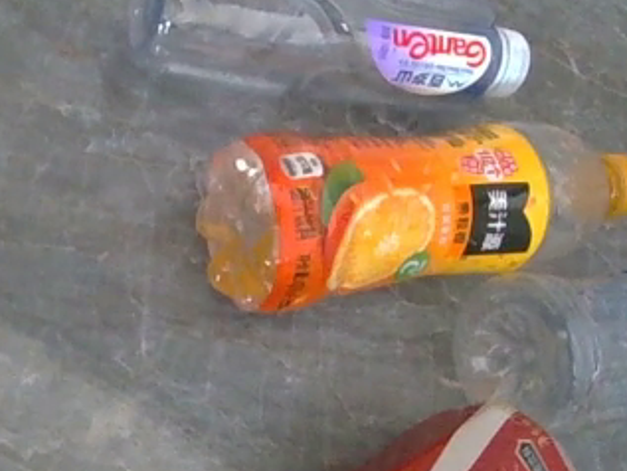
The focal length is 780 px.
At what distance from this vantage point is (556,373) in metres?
0.294

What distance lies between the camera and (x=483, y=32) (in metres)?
0.342

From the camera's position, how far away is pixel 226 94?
13.19 inches

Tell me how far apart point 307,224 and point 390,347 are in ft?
0.312

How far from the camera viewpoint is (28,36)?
299 millimetres

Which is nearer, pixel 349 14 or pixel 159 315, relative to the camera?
pixel 159 315

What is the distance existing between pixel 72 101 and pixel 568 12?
303 mm

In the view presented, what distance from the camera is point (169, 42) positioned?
28.5 centimetres

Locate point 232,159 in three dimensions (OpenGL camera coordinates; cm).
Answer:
(-2.9, 2.7, -27.3)

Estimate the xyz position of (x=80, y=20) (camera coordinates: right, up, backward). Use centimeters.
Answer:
(-9.6, 8.8, -31.2)

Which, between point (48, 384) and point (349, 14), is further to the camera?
point (349, 14)

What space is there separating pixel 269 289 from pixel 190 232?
0.057 metres

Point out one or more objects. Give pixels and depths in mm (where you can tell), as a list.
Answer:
- clear bottle (309, 46)
- orange bottle (388, 212): 277 mm

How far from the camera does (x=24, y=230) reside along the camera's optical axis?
0.894 feet

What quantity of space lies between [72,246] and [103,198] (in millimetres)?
23

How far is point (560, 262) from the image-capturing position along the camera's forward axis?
396 mm

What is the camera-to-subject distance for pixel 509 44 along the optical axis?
0.365 m

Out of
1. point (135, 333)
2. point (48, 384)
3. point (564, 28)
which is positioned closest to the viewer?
point (48, 384)
